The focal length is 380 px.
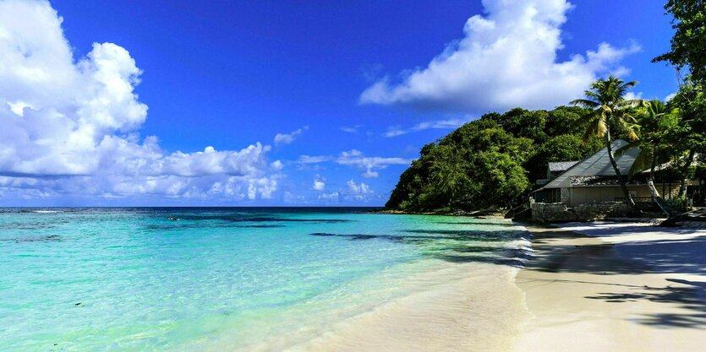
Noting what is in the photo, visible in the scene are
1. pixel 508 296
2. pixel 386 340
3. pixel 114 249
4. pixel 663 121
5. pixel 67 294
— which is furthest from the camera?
pixel 663 121

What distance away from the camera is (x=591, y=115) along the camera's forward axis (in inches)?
1067

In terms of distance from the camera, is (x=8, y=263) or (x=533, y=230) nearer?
(x=8, y=263)

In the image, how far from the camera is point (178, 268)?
1109 centimetres

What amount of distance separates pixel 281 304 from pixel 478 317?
3440 mm

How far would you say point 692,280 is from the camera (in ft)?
23.5

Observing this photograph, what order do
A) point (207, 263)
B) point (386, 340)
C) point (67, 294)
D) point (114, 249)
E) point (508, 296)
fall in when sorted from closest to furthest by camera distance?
point (386, 340) → point (508, 296) → point (67, 294) → point (207, 263) → point (114, 249)

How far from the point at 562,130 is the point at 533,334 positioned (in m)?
61.6

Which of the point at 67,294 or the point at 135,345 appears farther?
the point at 67,294

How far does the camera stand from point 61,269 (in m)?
11.2

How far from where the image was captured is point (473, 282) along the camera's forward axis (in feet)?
27.2

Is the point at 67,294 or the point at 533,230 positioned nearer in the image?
the point at 67,294

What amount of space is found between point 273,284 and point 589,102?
91.4 ft

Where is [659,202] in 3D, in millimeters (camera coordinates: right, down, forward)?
(19114, 1637, 23578)

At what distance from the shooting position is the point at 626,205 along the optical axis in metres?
27.0

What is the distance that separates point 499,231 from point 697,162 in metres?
15.1

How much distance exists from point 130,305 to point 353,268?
5561mm

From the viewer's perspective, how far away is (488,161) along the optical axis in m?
46.2

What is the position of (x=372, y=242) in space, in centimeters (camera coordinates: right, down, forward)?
(94, 324, 1830)

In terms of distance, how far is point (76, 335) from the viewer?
5480 mm

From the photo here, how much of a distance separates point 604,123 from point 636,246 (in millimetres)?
16705

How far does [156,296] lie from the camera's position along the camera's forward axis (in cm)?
770

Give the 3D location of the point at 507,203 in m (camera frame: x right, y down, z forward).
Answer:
(19.06, 3.44, 46.50)
